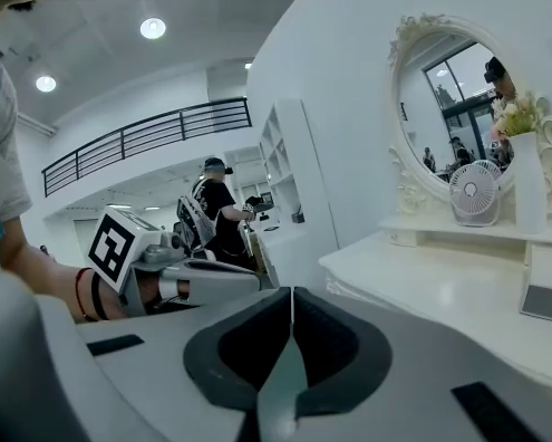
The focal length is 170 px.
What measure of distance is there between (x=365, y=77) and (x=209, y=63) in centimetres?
476.6

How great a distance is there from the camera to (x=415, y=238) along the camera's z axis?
0.53 m

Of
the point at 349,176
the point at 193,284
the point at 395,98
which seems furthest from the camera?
the point at 349,176

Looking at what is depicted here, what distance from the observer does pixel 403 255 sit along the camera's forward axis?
20.77 inches

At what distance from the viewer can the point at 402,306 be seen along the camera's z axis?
327 mm

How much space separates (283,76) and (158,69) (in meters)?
4.13

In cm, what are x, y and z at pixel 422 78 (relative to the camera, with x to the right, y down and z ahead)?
(54.1, -52.7, 36.4)

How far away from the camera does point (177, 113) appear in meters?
3.21

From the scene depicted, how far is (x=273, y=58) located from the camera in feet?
4.82

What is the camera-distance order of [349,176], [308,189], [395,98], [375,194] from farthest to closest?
[308,189] → [349,176] → [375,194] → [395,98]

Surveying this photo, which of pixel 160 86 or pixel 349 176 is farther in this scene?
pixel 160 86

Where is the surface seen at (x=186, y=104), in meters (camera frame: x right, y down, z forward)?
(-2.215, -2.740, 3.293)

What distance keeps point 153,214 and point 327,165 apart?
205.25 inches

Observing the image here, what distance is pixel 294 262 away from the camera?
54.16 inches

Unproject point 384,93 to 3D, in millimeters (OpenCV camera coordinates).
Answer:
(459, -546, 518)

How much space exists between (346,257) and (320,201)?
74.6 cm

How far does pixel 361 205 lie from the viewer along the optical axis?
3.163ft

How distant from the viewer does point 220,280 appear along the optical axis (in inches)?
6.37

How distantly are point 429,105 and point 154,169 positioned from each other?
430.1 centimetres

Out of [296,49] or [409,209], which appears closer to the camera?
[409,209]

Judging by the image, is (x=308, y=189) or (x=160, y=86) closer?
(x=308, y=189)

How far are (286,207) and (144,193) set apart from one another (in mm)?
4439

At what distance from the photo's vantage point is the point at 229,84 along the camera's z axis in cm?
348.0
